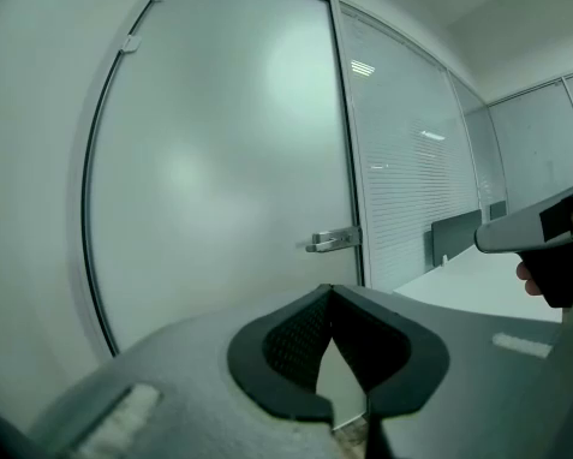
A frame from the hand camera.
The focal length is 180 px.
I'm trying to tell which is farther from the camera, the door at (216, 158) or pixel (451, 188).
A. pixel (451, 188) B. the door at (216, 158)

A. pixel (451, 188)

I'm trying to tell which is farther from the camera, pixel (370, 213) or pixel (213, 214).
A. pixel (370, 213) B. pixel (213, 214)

A. pixel (370, 213)

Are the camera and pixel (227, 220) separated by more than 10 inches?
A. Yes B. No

A. Yes

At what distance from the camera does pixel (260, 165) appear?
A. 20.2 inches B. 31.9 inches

A. 20.2 inches

